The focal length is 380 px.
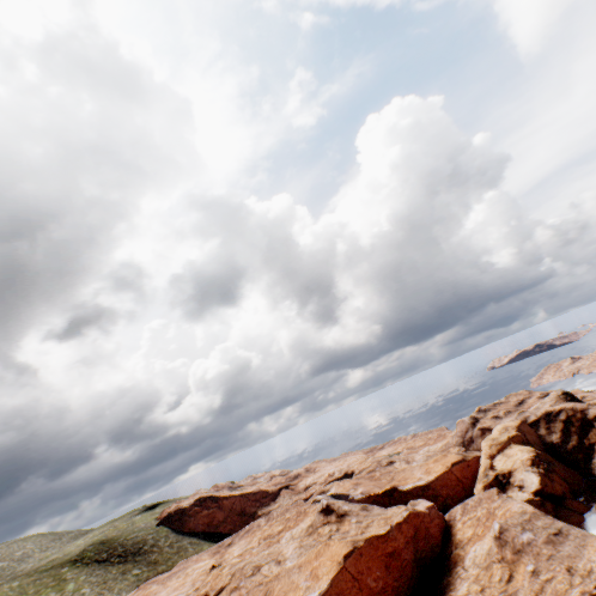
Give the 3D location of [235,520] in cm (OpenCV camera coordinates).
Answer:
(-1317, 4519, 7929)

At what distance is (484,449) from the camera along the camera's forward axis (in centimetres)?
6653

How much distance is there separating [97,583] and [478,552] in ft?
189

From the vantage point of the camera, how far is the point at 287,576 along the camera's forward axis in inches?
1776

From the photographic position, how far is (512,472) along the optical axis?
2351 inches

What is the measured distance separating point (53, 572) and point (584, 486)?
89.0 metres

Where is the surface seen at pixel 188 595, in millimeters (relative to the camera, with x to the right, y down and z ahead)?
(-13765, 36730, 48170)

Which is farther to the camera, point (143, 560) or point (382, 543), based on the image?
point (143, 560)

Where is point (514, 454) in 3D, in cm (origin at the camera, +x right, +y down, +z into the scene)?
(3361, 2442, 6248)

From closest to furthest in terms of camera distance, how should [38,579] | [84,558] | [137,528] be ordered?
[38,579]
[84,558]
[137,528]

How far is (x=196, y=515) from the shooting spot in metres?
80.2

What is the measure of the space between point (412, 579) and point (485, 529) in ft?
34.4

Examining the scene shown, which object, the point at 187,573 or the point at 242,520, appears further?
the point at 242,520

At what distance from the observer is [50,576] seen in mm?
66314

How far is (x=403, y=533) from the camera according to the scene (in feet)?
159

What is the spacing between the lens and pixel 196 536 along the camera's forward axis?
76.0m

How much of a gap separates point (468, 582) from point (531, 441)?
3494 cm

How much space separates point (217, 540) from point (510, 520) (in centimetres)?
5489

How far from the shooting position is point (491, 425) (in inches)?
3087

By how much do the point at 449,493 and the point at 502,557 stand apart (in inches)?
963

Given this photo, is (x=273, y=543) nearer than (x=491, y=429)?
Yes

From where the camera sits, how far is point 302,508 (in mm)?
67968

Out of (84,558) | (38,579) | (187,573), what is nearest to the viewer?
(187,573)
